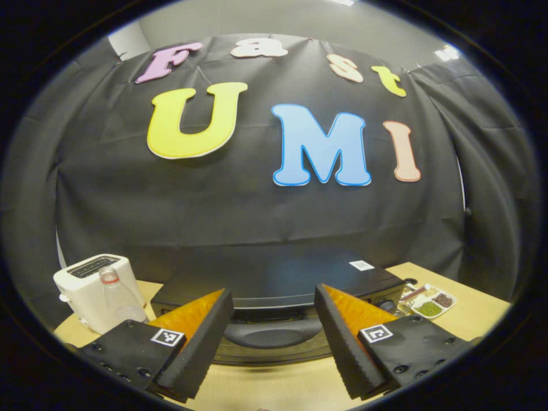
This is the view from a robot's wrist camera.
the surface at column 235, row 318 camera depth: 16 cm
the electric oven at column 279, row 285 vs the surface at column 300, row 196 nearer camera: The electric oven at column 279, row 285
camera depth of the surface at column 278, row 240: 55 cm
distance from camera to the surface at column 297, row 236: 56 cm
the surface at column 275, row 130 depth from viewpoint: 54 cm
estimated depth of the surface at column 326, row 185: 57 cm
